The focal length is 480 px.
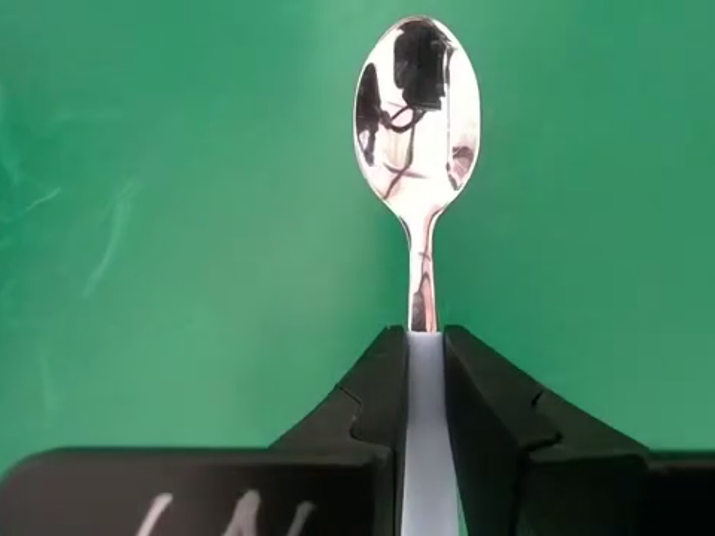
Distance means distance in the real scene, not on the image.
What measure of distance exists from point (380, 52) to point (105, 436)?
14.6cm

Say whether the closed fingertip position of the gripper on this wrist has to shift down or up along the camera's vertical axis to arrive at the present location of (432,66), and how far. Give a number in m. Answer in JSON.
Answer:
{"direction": "up", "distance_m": 0.066}

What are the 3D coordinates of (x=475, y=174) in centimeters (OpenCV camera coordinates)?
(3.9, -3.1, 15.8)

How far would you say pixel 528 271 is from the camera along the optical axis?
0.154m

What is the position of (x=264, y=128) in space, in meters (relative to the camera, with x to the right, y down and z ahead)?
(-0.031, -0.047, 0.165)

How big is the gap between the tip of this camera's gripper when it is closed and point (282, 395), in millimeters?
66

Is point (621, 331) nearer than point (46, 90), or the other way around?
point (621, 331)

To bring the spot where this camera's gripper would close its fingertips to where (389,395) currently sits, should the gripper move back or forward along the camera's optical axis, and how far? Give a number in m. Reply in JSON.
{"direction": "back", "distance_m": 0.036}

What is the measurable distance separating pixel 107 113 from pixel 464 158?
12.8cm

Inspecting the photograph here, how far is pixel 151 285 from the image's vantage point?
16.3 centimetres

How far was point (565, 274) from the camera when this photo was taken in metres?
0.153

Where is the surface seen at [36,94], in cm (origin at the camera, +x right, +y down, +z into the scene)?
(-11.1, -6.0, 17.1)

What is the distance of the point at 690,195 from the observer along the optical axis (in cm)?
15.2

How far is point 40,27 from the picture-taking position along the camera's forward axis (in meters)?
0.173

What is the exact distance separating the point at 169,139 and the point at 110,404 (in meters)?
0.090

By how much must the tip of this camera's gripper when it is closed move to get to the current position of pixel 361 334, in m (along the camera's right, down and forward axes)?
(-0.014, 0.001, 0.048)

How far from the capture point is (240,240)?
0.162 m

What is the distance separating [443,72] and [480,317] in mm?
78

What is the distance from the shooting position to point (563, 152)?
156mm

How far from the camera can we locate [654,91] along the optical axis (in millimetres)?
155

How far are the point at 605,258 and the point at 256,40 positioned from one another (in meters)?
0.138

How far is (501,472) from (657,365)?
109 millimetres

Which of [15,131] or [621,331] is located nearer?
[621,331]

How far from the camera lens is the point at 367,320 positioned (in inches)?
6.17
